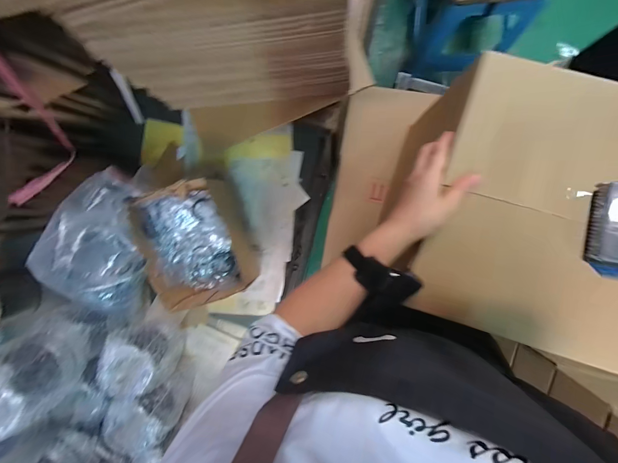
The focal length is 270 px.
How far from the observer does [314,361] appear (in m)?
0.27

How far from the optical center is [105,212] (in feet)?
1.39

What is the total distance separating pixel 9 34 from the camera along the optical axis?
0.29 m

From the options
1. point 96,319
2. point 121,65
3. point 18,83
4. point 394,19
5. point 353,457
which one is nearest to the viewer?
point 353,457

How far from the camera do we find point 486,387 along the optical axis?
20.5cm

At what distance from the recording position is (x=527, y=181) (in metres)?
0.32

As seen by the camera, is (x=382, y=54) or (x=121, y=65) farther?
(x=382, y=54)

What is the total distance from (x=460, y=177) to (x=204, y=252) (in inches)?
17.28

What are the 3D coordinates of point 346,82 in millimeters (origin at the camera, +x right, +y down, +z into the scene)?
(63, -248, 444)

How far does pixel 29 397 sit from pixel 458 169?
26.14 inches

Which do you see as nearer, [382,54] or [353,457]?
[353,457]

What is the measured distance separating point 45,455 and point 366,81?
0.82 metres

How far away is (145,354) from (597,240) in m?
0.59

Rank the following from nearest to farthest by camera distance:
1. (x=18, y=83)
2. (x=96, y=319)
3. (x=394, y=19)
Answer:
(x=18, y=83)
(x=96, y=319)
(x=394, y=19)

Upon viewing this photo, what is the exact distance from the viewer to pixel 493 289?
14.34 inches

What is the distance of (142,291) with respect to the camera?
526 mm

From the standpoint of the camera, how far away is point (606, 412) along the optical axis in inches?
25.62

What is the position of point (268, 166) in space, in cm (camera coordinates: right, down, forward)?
(-7.6, -12.2, 49.8)

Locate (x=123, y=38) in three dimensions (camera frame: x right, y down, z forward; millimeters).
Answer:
(-249, -258, 356)

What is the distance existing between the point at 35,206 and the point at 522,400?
71.7 centimetres

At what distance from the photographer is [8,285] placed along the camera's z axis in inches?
19.99

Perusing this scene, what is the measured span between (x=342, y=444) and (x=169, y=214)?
1.462 feet

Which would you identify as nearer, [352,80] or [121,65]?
[121,65]
